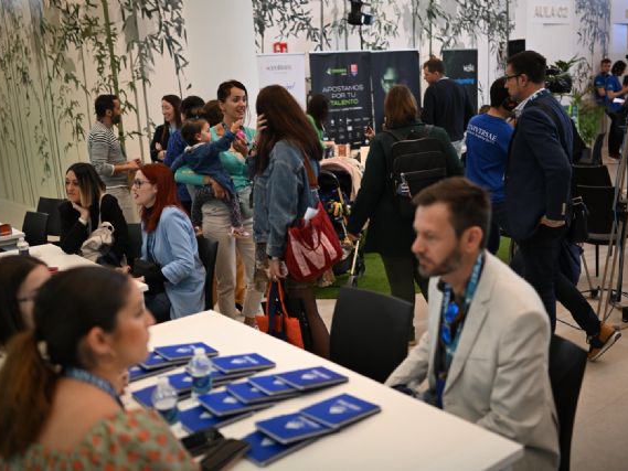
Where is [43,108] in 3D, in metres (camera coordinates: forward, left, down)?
(8.88, 3.43, -1.61)

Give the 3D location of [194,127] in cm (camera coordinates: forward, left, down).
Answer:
(474, 80, -73)

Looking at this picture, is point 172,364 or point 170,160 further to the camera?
point 170,160

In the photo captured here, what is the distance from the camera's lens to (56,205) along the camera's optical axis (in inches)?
231

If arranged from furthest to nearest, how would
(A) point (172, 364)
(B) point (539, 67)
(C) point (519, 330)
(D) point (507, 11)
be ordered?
(D) point (507, 11), (B) point (539, 67), (A) point (172, 364), (C) point (519, 330)

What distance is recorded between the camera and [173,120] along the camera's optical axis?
600 centimetres

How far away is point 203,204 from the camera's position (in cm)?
468

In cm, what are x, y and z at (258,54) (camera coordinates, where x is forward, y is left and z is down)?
(811, 64, -209)

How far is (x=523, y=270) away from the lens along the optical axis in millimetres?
3971

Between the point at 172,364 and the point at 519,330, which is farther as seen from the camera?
the point at 172,364

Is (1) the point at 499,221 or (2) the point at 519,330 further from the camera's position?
(1) the point at 499,221

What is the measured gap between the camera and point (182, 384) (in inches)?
91.4

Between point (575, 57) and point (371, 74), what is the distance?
5.94 meters

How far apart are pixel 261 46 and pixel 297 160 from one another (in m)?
5.03

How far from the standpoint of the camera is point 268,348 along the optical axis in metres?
2.68

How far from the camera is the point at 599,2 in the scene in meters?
14.0

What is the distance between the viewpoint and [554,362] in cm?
223

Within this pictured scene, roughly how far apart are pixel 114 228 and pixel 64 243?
0.34m

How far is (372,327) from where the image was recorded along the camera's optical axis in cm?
274

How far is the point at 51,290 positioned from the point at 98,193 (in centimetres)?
297

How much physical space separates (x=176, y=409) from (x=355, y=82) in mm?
7399

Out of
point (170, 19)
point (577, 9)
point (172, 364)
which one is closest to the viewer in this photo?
point (172, 364)

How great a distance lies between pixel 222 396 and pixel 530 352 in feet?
3.10
